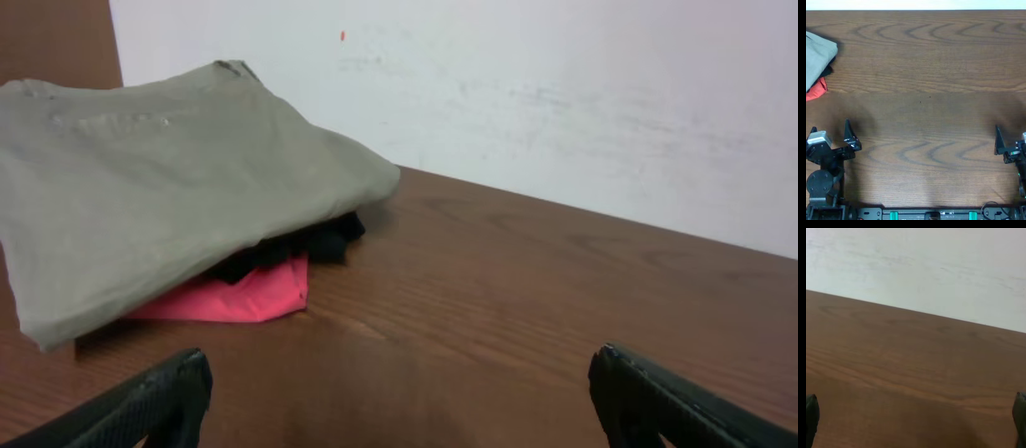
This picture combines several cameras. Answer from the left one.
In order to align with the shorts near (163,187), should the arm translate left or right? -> left
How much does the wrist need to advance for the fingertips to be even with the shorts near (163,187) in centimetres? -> approx. 19.8 centimeters
